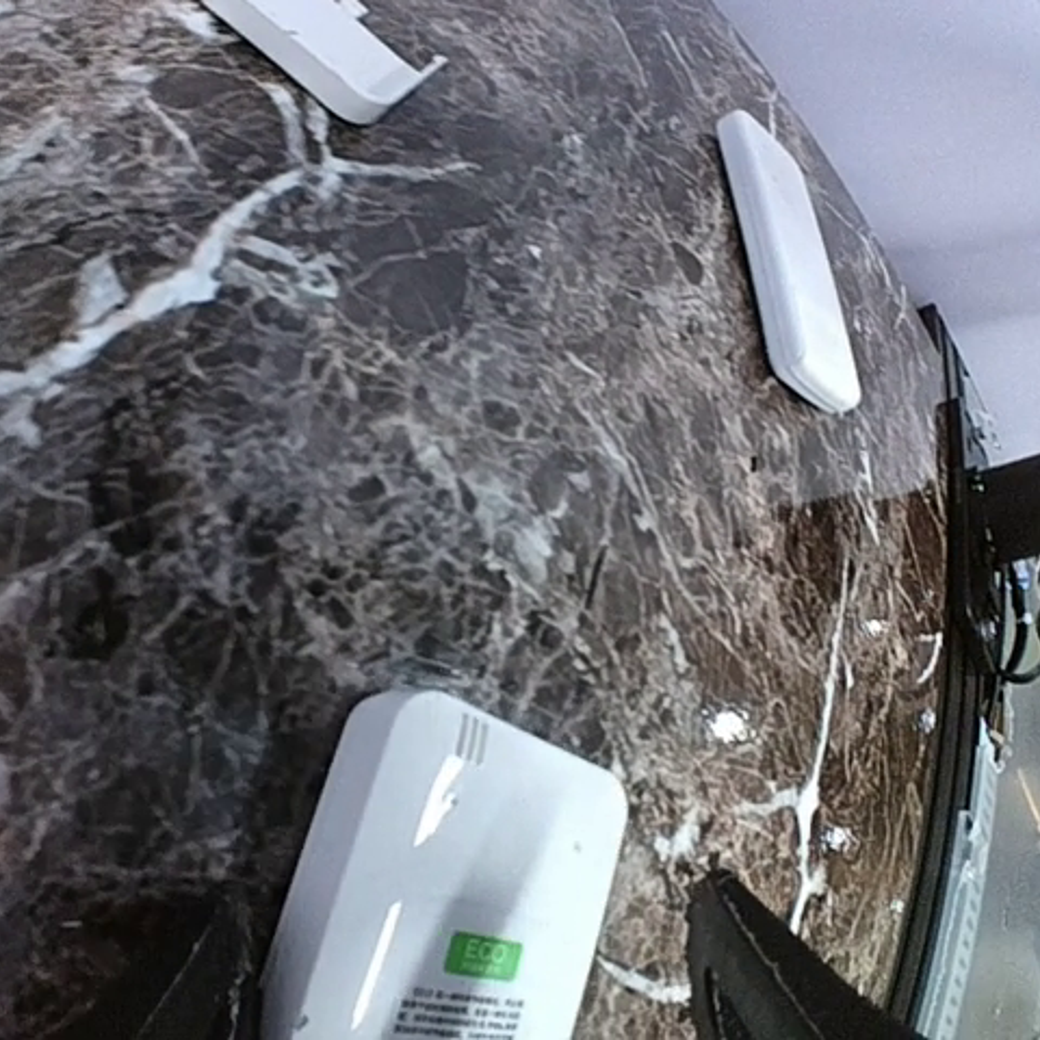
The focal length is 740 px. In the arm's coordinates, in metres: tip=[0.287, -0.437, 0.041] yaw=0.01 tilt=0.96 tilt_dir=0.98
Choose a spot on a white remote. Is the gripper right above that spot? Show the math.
White remote: at (791, 271)
Going straight down, the gripper lands at: (439, 907)
Gap right in the picture ~ 0.160 m
Gap up in the picture ~ 0.186 m
Picture right, in the arm's axes = (cos(yaw), sin(yaw)) = (cos(0.01), sin(0.01)) = (1.000, 0.010)
Picture up, in the arm's axes = (-sin(yaw), cos(yaw)) = (-0.010, 1.000)
Move = gap right * picture right + gap up * picture up = 0.160 * (1.000, 0.010) + 0.186 * (-0.010, 1.000) = (0.158, 0.188) m
Goal = tip + move = (0.287, -0.437) + (0.158, 0.188) = (0.445, -0.249) m
Distance to move = sqrt(0.158**2 + 0.188**2) = 0.246 m
Lined up (within 0.02 m)? 0.246 >= 0.02, so no
